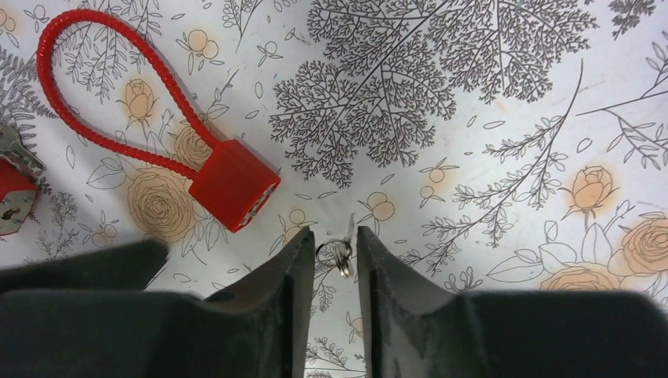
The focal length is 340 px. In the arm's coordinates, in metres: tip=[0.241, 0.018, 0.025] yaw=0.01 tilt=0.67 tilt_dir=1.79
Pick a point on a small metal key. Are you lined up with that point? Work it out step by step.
Small metal key: at (10, 138)
Spot straight below the gripper: (343, 219)
Gap right in the picture ~ -0.190 m
Gap up in the picture ~ 0.040 m
Picture right, in the arm's axes = (cos(yaw), sin(yaw)) = (cos(0.01), sin(0.01)) = (1.000, 0.010)
Picture up, in the arm's axes = (-sin(yaw), cos(yaw)) = (-0.010, 1.000)
Move = gap right * picture right + gap up * picture up = -0.190 * (1.000, 0.010) + 0.040 * (-0.010, 1.000) = (-0.190, 0.038) m
Target = tip + move = (0.241, 0.018) + (-0.190, 0.038) = (0.051, 0.056) m
Distance to move = sqrt((-0.190)**2 + 0.038**2) = 0.194 m
Lined up (within 0.02 m)? 0.194 >= 0.02, so no
